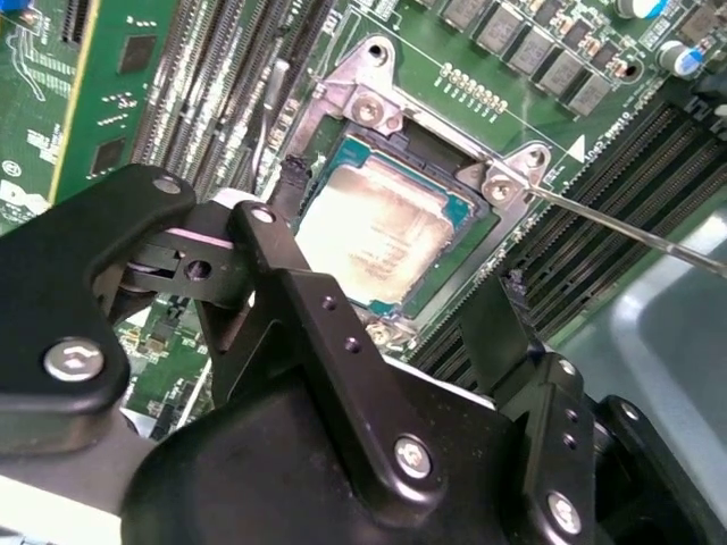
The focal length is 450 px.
Out of the point at (x=290, y=266) and the point at (x=251, y=492), which is closer in?
The point at (x=251, y=492).
Out of the point at (x=273, y=270) and the point at (x=301, y=418), which is closer in?
The point at (x=301, y=418).
Out of the point at (x=115, y=100) and the point at (x=334, y=387), which is closer in?
The point at (x=334, y=387).
